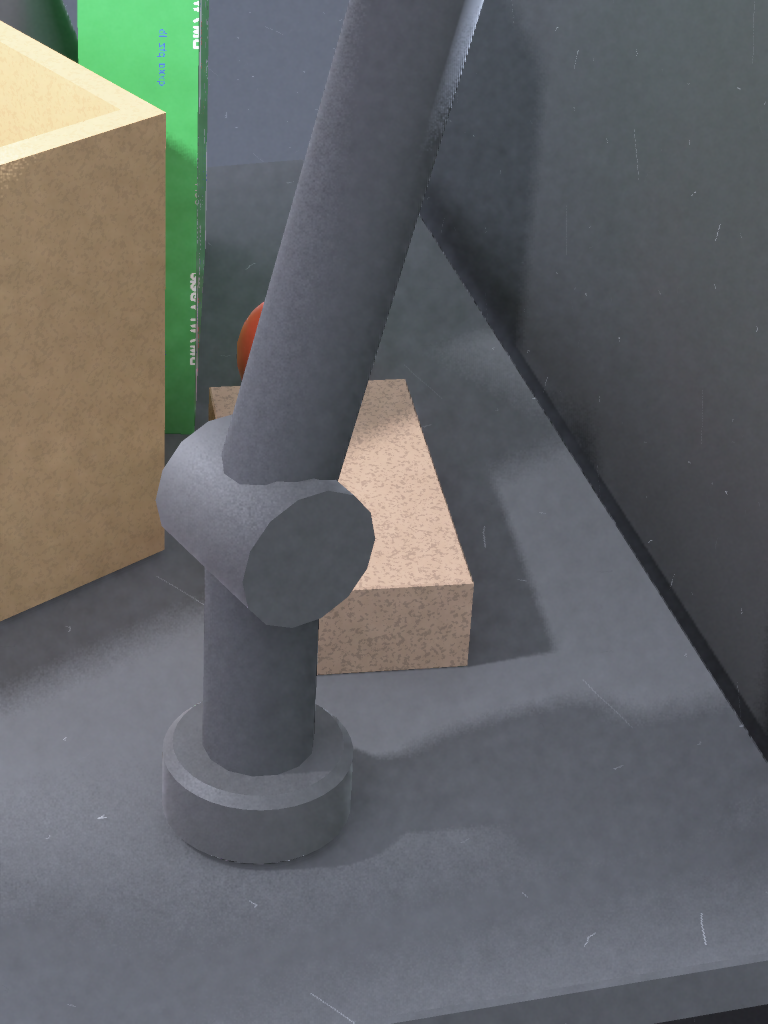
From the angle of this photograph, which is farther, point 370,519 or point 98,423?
point 98,423

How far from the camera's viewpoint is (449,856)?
3.467ft

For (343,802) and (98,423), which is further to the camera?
(98,423)

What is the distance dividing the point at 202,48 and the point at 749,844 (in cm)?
47.9

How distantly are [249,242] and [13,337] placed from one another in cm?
40.2

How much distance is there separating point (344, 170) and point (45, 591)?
0.33m

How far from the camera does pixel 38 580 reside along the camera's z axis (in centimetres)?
117.6

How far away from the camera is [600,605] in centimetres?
120.8

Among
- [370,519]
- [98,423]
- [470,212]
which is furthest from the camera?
[470,212]

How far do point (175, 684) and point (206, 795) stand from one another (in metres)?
0.12

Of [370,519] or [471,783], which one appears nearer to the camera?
[370,519]

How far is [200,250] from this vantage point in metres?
1.35

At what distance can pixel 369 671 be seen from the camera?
1.16m

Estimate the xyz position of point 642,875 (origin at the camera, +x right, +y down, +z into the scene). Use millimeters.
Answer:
(103, 144, 1053)

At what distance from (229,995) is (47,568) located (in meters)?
0.26

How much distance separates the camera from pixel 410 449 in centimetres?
122.6

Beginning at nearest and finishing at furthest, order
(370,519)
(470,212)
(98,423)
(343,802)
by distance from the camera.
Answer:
(370,519), (343,802), (98,423), (470,212)

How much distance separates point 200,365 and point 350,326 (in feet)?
1.42

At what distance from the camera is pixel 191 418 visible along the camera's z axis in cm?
130.8

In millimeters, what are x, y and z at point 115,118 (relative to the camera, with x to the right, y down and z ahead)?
(-111, -163, 1096)

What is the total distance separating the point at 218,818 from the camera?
1033 millimetres

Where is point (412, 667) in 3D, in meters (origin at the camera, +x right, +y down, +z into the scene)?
(0.012, 0.068, 1.158)

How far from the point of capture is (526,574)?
48.25 inches
